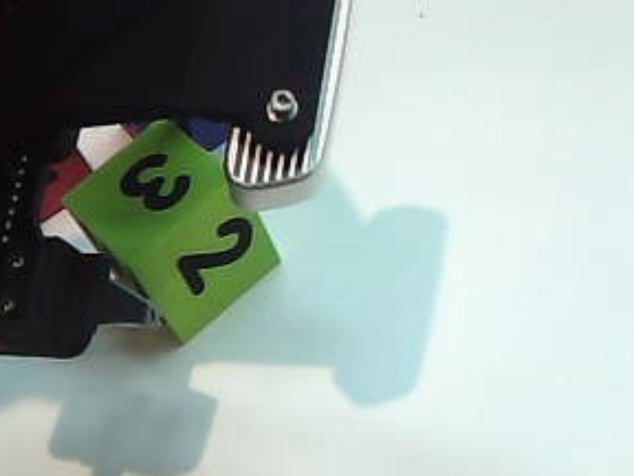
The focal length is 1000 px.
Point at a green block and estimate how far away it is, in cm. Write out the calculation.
Position in the image: (157, 208)
Edges: (119, 154), (237, 297)
Size in pixels = sqrt((237 - 119)**2 + (297 - 154)**2) = 185 px
True size ~ 6.7 cm
Depth = focal length * true size / size in pixels = 1000 * 6.7 / 185 = 36.2 cm
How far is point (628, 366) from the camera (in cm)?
30.4
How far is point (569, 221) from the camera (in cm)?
34.0
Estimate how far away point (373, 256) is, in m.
0.363
